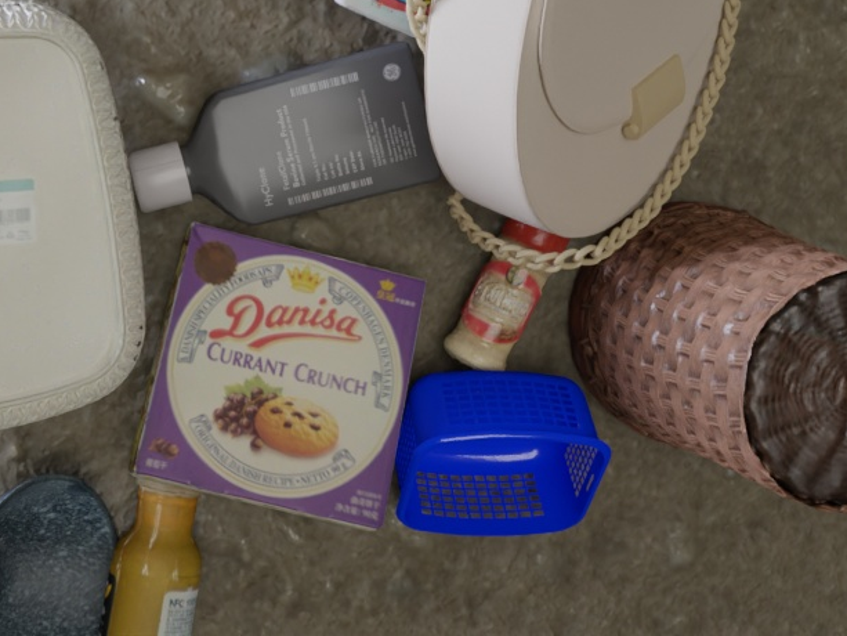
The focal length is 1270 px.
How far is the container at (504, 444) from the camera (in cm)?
74.3
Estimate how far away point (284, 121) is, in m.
0.719
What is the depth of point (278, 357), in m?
0.710
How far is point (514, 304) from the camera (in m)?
0.742
